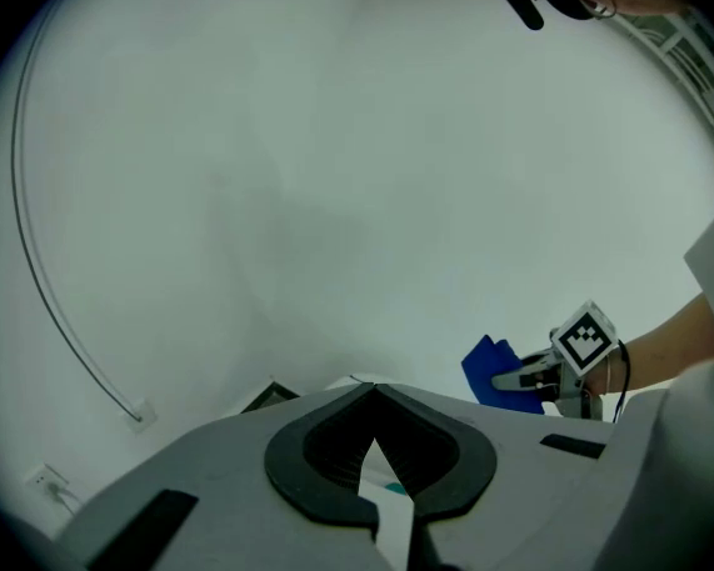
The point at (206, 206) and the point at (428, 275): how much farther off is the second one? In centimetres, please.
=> 16.8 cm.
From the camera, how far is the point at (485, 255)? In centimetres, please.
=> 47.8 cm.
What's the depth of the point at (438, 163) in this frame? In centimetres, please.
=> 46.2 cm.
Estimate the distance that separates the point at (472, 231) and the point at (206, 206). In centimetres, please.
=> 70.5 cm.
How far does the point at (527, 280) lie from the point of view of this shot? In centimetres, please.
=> 44.4 cm.
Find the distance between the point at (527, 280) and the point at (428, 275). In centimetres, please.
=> 31.2 cm.
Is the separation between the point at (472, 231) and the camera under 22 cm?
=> No.
